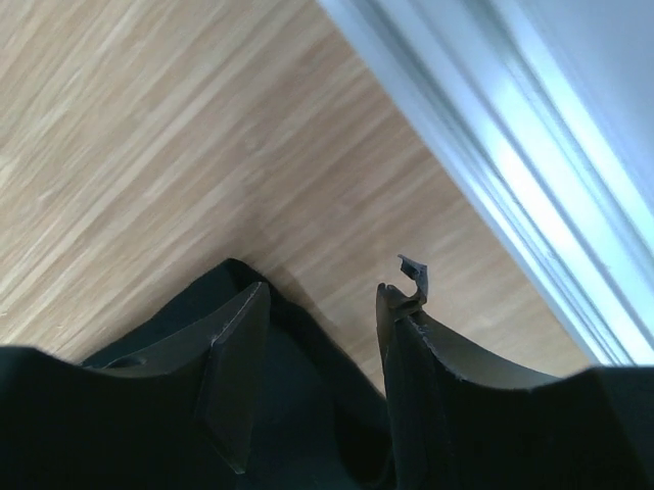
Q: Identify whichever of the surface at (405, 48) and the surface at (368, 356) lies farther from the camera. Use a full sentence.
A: Given the surface at (405, 48) and the surface at (368, 356), the farther one from the lens is the surface at (368, 356).
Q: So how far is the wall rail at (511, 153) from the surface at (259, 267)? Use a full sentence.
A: A string stretched from the wall rail at (511, 153) to the surface at (259, 267) would measure 11.1 cm.
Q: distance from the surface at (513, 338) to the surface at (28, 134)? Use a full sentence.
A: Taking depth into account, the surface at (513, 338) and the surface at (28, 134) are 21.0 cm apart.
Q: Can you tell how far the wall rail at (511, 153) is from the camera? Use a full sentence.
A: The scene depth at the wall rail at (511, 153) is 15.7 cm.
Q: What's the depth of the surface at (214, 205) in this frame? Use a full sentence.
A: The estimated depth of the surface at (214, 205) from the camera is 15.7 cm.
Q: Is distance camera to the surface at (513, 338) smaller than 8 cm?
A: no
